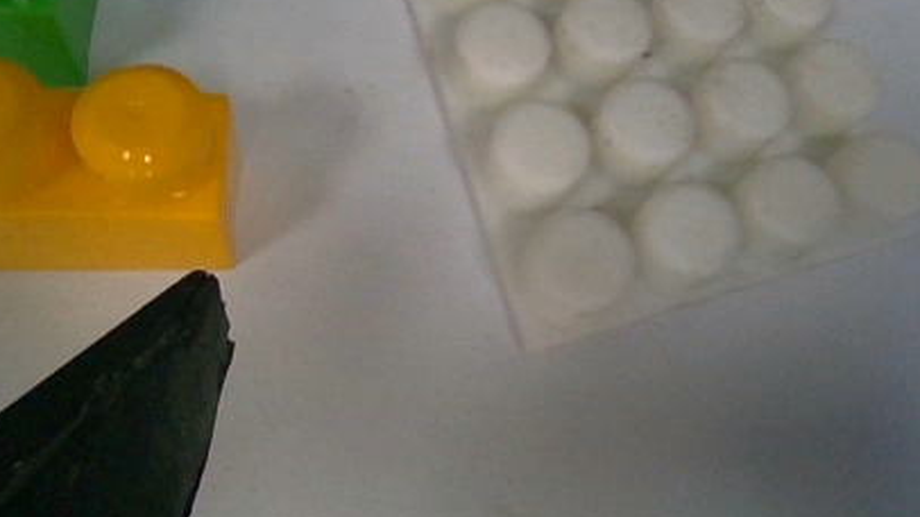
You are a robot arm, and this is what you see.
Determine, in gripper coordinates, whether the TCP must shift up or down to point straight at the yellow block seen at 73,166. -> Down.
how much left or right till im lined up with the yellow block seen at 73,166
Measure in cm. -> Left: 10 centimeters.
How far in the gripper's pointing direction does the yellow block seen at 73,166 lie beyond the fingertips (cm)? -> 8 centimeters.
